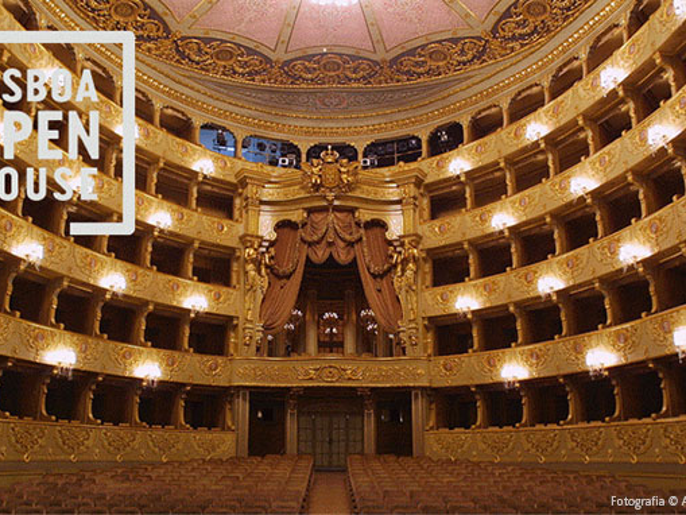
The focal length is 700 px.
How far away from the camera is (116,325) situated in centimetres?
2232

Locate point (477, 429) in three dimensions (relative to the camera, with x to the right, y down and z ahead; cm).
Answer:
(411, 524, 2144)

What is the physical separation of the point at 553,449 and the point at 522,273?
529 centimetres

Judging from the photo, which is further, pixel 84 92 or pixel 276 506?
pixel 84 92

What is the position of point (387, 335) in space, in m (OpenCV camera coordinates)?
(1.61, 2.81, 25.39)

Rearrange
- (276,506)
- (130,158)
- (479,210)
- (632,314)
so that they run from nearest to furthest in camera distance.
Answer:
(276,506)
(130,158)
(632,314)
(479,210)

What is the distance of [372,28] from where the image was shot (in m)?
23.3

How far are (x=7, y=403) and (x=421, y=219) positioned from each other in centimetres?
1426

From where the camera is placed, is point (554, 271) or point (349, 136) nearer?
point (554, 271)

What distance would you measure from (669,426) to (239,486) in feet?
33.2

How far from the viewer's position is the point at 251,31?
23260 mm

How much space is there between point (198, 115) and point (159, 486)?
662 inches

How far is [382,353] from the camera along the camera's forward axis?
25014 mm

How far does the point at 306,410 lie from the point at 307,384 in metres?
2.41

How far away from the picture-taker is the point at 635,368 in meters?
17.9

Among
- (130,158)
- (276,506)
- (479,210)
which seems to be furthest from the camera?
(479,210)

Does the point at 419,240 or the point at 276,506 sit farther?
the point at 419,240

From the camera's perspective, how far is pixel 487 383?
845 inches

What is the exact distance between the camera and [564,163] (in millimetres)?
22949

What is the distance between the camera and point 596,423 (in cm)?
1819

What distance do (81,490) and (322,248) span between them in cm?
1453

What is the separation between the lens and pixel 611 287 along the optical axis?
19058mm

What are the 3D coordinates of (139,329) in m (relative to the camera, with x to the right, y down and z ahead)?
(-6.23, 2.21, 21.31)
